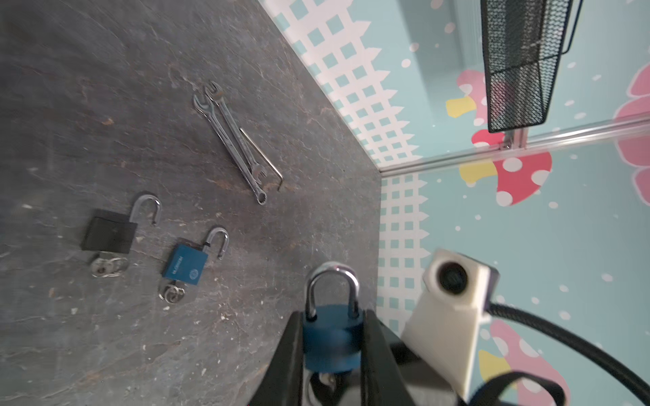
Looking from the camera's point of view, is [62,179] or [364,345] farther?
[62,179]

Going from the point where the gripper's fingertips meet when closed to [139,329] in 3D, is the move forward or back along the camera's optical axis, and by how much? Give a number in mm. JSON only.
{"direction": "forward", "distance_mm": 132}

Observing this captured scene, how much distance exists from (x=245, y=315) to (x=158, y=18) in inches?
14.72

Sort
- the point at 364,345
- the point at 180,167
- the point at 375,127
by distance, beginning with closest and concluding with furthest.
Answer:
1. the point at 364,345
2. the point at 180,167
3. the point at 375,127

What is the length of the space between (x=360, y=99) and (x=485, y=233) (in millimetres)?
516

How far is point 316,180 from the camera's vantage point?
51.1 cm

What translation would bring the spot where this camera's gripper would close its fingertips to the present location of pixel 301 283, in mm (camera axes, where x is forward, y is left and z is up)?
(338, 52, -104)

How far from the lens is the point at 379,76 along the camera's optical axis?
57.7 centimetres

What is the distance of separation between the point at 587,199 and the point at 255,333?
2.701ft

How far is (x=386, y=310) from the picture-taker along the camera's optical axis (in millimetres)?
731

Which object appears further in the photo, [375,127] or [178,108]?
[375,127]

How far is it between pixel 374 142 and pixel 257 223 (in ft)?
1.826

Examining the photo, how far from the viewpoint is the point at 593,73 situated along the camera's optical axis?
501mm

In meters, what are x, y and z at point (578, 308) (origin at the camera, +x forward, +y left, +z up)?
(0.512, -0.563, -0.239)

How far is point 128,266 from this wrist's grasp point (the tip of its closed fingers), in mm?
237

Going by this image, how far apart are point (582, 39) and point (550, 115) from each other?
7.97 inches

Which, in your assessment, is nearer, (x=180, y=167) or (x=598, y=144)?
(x=180, y=167)

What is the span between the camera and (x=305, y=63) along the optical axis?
22.21 inches

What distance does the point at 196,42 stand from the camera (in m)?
0.309

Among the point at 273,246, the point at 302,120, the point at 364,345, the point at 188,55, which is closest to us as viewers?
the point at 364,345

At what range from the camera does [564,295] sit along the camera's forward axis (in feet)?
1.743

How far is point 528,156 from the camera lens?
0.686 m

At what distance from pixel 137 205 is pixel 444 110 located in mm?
705

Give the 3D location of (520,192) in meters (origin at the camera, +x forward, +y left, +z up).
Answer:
(0.661, -0.557, 0.011)

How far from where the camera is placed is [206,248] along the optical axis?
284 millimetres

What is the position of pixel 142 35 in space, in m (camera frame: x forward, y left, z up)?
(0.257, 0.212, 0.170)

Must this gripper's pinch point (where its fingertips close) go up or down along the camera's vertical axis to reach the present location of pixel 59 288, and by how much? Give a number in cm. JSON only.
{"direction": "down", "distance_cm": 2.0}
